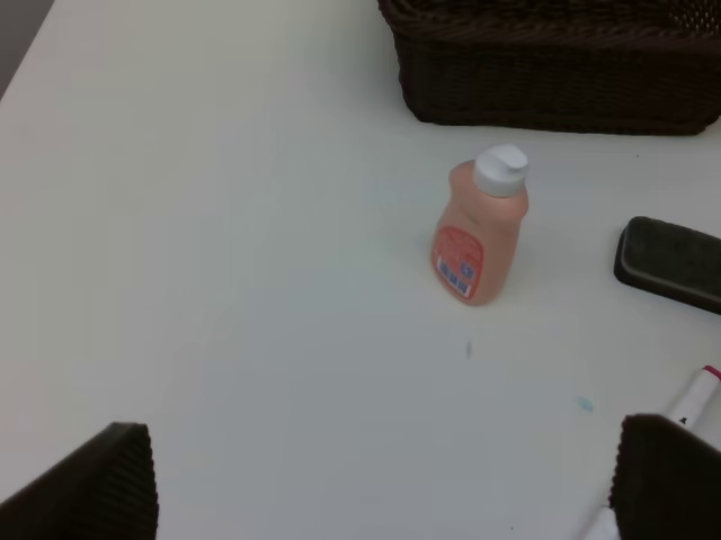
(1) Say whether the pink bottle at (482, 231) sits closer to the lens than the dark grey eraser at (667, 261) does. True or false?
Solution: True
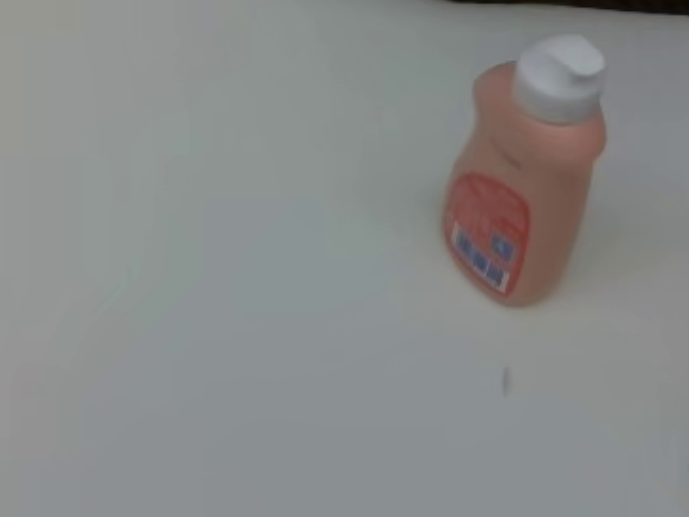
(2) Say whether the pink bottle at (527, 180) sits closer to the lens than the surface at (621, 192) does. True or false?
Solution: True
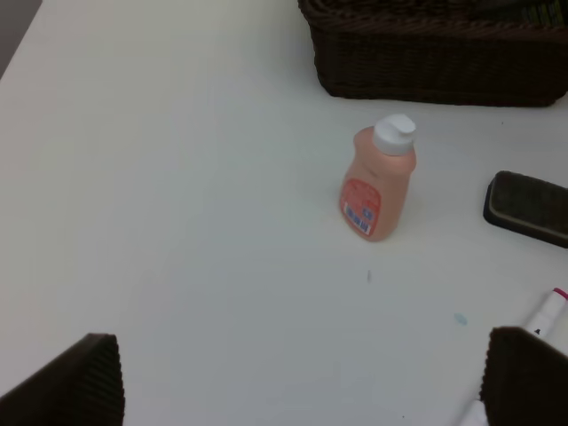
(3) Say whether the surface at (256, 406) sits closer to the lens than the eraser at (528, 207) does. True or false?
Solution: True
